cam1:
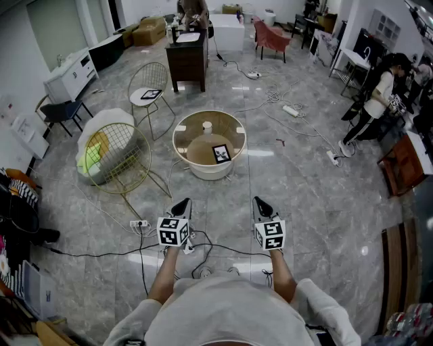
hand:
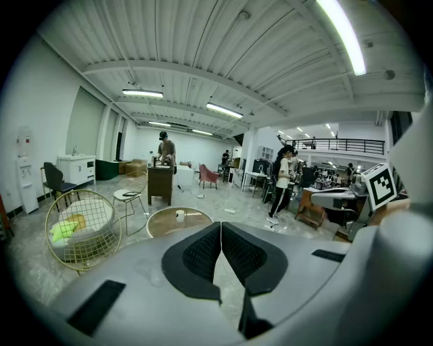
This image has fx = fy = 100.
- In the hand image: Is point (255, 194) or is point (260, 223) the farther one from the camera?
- point (255, 194)
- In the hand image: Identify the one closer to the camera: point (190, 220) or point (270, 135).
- point (190, 220)
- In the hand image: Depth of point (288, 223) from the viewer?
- 1.75 m
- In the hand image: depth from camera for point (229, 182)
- 4.53 m
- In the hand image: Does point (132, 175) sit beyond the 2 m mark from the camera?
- yes
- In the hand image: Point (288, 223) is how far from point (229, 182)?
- 3.00 m
